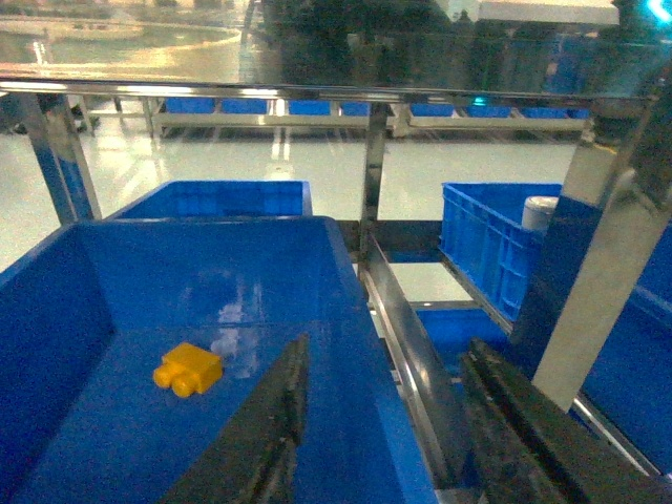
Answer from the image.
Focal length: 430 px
the surface at (443, 246) observed depth - 41.1 inches
the surface at (464, 190) behind the surface at (32, 97) (depth) - 9.8 inches
more remote of the surface at (403, 455) and the surface at (445, 248) - the surface at (445, 248)
proximity winner the surface at (609, 407) vs the surface at (259, 214) - the surface at (609, 407)
Euclidean the surface at (32, 97)–the surface at (609, 407) - 42.4 inches
3D distance between the surface at (445, 248) and the surface at (259, 214) - 18.1 inches
